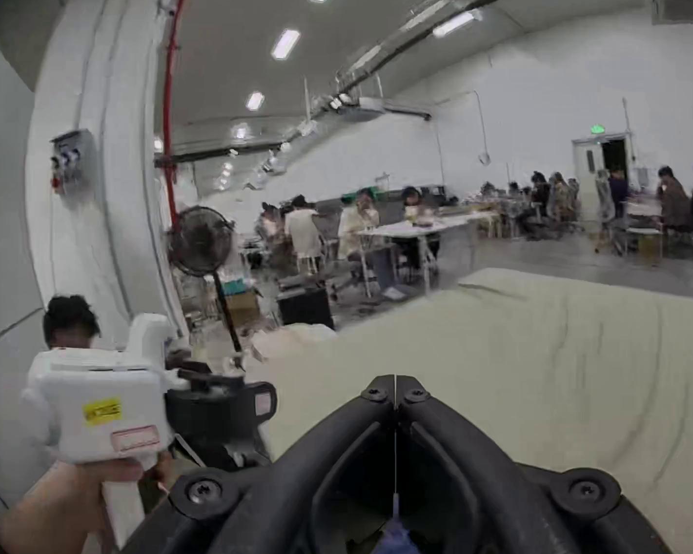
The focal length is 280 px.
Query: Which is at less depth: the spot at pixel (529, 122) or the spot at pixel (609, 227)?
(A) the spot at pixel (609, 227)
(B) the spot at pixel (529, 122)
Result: A
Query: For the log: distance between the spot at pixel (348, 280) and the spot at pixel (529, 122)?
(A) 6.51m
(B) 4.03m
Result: A
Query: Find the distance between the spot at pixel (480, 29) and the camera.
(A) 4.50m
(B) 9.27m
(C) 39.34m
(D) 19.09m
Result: A
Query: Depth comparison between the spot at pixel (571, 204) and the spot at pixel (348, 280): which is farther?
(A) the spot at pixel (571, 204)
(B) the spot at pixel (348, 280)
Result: A
